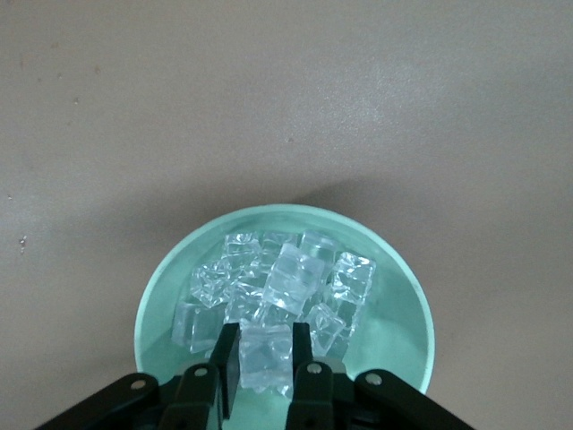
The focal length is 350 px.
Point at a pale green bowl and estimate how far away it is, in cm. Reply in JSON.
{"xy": [392, 339], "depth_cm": 17.4}
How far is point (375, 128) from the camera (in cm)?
19.1
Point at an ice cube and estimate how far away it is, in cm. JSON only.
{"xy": [353, 270], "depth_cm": 17.7}
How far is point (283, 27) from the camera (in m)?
0.184
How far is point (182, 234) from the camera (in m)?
0.204
